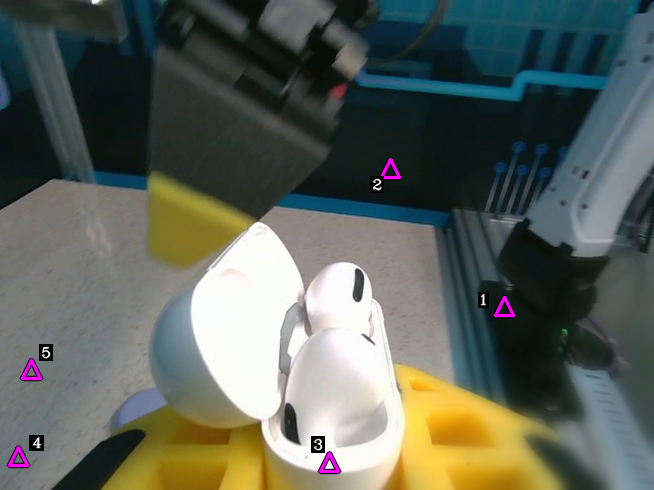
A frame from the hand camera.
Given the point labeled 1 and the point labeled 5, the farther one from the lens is the point labeled 1.
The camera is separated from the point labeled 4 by 0.327 m.
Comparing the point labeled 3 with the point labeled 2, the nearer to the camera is the point labeled 3.
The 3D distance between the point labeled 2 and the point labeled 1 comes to 0.329 m.
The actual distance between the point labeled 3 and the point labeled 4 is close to 0.404 m.
